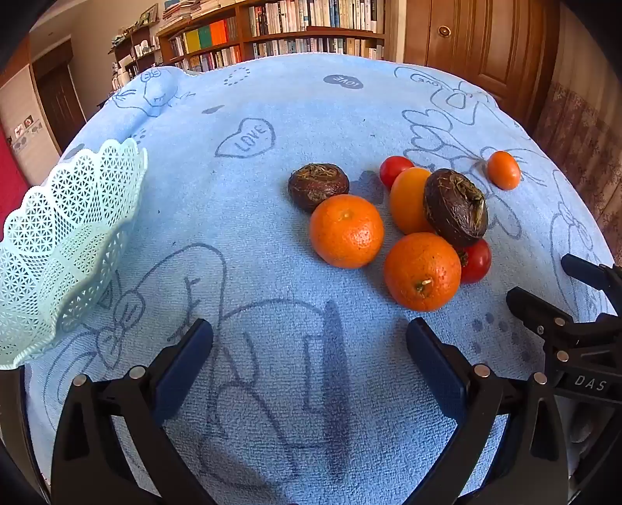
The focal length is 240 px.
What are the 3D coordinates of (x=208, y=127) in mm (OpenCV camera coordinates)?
(-115, -146, 230)

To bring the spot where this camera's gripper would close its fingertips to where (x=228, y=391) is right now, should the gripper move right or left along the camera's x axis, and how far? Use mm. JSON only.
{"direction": "left", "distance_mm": 36}

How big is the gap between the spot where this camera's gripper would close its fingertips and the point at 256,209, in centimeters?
7.8

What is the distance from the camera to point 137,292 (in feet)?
0.39

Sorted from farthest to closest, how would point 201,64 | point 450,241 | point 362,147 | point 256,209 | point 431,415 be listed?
point 201,64 > point 362,147 > point 256,209 > point 450,241 > point 431,415

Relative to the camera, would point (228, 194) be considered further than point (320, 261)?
Yes

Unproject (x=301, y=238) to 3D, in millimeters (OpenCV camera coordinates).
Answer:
(-5, -10, 142)

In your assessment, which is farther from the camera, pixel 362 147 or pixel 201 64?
pixel 201 64

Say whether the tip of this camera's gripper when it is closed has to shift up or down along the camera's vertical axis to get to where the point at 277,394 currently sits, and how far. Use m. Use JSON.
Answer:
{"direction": "down", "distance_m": 0.025}

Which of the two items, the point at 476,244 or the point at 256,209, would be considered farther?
the point at 256,209

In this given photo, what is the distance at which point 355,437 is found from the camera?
0.08 meters

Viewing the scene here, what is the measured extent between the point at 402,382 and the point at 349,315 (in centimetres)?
4.2

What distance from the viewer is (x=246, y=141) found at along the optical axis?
20.7 centimetres

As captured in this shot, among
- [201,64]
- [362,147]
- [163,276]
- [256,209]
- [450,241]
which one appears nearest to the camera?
[450,241]

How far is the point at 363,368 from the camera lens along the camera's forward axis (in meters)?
0.10

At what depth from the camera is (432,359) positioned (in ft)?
0.25

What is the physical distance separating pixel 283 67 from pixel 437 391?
50.7 cm

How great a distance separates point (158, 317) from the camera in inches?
4.37

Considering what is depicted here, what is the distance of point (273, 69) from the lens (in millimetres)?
350

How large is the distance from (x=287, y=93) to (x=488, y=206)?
11.25 inches

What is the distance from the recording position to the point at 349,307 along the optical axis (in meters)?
0.12

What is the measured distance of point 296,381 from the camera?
0.308 feet

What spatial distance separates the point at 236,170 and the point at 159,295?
0.379 ft

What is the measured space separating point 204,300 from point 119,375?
2.80 inches

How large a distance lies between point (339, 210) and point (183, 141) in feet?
0.70

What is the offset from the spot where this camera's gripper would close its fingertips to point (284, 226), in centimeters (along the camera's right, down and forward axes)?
(-1.5, -5.2, 1.7)

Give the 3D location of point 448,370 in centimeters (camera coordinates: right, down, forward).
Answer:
(4.8, 3.9, 6.5)
